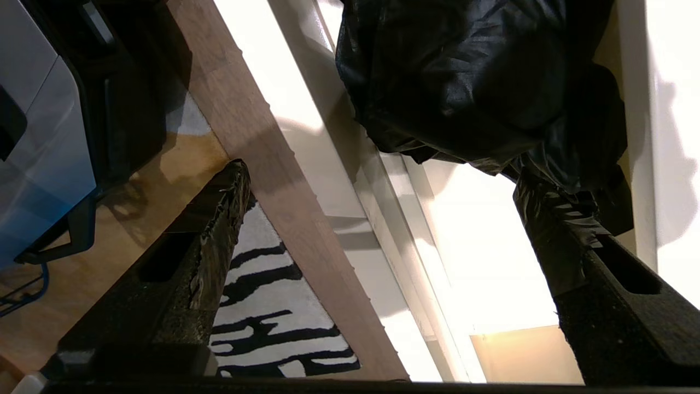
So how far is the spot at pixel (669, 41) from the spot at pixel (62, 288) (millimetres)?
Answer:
1262
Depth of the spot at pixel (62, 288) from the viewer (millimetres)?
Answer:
959
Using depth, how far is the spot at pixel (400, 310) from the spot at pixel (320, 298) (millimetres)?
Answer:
630
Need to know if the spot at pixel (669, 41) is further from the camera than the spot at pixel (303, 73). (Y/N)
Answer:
N
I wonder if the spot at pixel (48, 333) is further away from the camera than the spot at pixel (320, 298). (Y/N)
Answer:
Y
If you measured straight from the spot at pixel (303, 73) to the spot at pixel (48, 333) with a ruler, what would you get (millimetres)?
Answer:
1408
